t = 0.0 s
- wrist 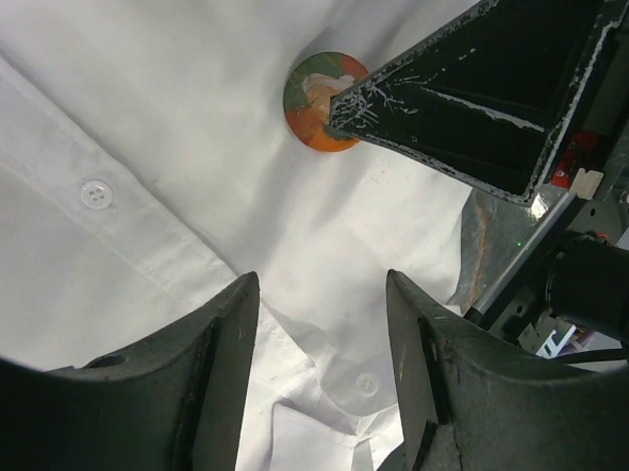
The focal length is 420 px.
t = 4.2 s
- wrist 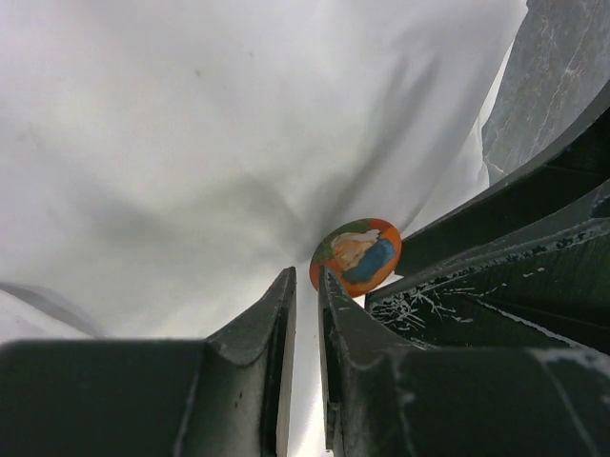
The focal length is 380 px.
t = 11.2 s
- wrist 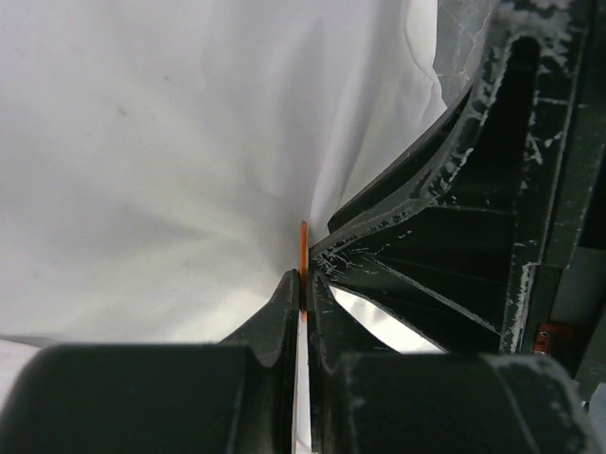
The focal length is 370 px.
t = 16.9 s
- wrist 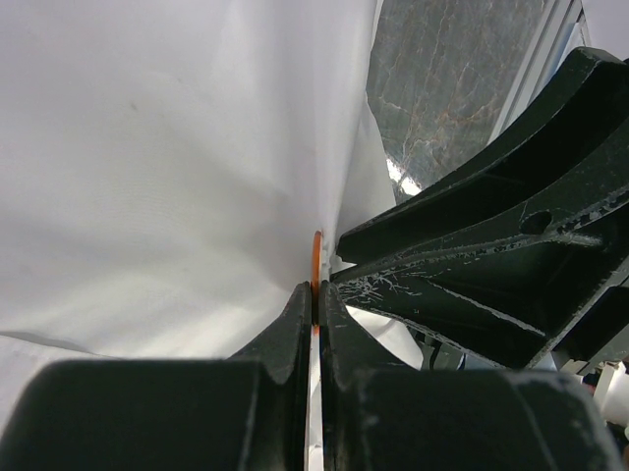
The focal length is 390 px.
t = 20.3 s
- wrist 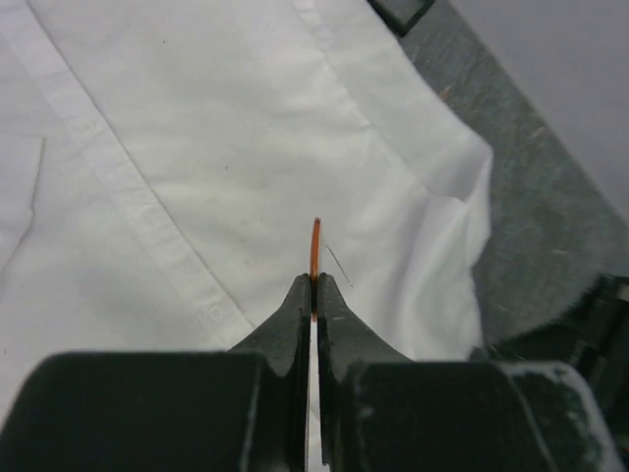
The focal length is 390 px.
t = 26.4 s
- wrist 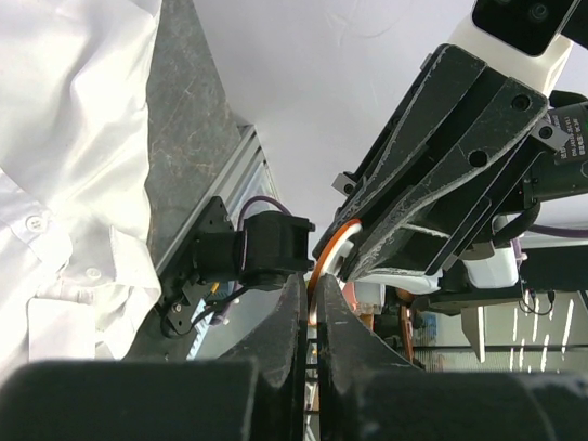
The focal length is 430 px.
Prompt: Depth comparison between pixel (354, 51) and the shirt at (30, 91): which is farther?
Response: pixel (354, 51)

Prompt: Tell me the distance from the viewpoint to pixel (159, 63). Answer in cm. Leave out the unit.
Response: 52.0

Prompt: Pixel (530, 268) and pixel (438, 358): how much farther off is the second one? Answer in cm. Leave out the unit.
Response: 299.9

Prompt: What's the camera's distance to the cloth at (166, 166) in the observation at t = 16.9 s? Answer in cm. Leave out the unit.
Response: 16.4

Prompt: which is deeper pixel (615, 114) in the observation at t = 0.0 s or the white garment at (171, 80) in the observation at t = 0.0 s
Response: white garment at (171, 80) in the observation at t = 0.0 s

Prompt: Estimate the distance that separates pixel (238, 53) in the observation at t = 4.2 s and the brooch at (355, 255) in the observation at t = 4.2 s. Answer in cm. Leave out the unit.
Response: 9.2

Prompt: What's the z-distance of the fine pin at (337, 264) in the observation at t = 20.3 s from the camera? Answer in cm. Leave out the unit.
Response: 32.8

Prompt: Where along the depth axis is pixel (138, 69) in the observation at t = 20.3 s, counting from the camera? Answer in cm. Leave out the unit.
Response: 32.1

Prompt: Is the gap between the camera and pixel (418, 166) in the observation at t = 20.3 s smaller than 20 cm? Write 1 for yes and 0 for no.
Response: 0

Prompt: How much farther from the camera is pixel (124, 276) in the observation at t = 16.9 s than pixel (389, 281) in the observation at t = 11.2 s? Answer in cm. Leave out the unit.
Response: 3.7

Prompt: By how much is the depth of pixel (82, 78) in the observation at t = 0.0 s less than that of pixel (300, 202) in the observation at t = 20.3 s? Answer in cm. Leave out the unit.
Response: 18.2

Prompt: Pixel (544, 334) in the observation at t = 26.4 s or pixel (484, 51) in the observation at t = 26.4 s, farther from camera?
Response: pixel (544, 334) in the observation at t = 26.4 s

